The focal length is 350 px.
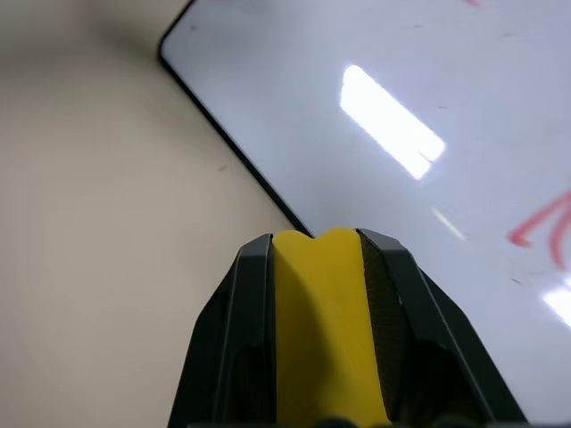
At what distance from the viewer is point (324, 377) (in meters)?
0.078

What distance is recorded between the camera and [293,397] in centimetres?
7.7

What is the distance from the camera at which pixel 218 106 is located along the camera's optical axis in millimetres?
199

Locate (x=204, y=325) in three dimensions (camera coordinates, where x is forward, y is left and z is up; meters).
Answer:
(0.066, 0.014, -0.021)

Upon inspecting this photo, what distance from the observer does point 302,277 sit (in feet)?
0.287

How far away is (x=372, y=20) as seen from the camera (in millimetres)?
166

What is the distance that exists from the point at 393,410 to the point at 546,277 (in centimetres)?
10.2

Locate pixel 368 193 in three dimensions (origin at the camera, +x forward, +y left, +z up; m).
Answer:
(0.161, -0.040, 0.009)

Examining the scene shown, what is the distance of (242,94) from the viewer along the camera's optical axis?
0.193m

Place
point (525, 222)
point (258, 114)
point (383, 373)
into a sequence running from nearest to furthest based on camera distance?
point (383, 373) → point (525, 222) → point (258, 114)

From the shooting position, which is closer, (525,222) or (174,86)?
(525,222)

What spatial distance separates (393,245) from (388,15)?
5.05 inches

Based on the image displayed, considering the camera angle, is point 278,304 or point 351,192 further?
point 351,192

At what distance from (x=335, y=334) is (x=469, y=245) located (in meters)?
0.090

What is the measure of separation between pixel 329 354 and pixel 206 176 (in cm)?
12.5

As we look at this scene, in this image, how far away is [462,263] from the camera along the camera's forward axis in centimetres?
14.4

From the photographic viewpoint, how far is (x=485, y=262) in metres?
0.141
